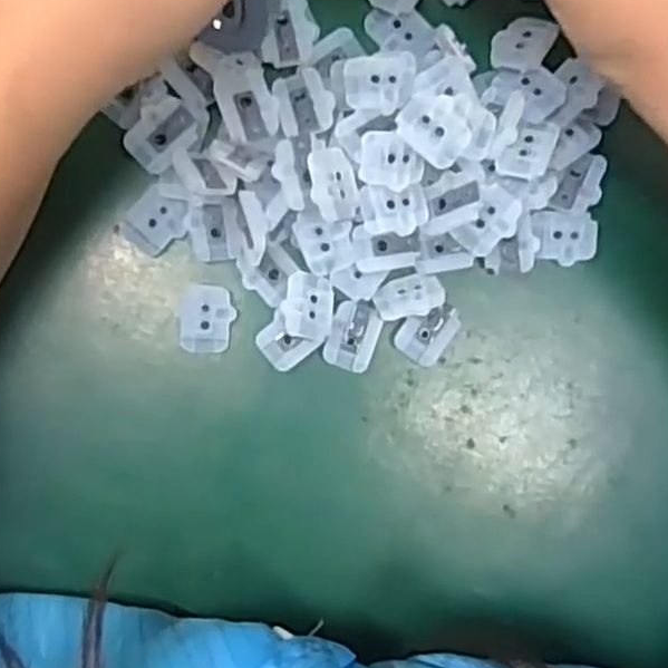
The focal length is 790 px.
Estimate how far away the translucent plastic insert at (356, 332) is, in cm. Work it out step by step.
Opposite edges: (364, 302), (342, 369)
Actual size ≈ 2.3 cm
Size in pixels = √((364 - 342)² + (369 - 302)²) = 71 px
Distance from the camera = focal length × actual size / size in pixels = 790 × 2.3 / 71 = 25.6 cm
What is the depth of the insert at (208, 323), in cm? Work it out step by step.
Opposite edges: (208, 285), (208, 354)
Actual size ≈ 2.2 cm
Size in pixels = 354 - 285 = 69 px
Distance from the camera = focal length × actual size / size in pixels = 790 × 2.2 / 69 = 25.2 cm
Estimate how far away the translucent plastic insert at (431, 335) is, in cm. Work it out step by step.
Opposite edges: (447, 304), (409, 358)
Actual size ≈ 2.2 cm
Size in pixels = √((447 - 409)² + (358 - 304)²) = 66 px
Distance from the camera = focal length × actual size / size in pixels = 790 × 2.2 / 66 = 26.3 cm
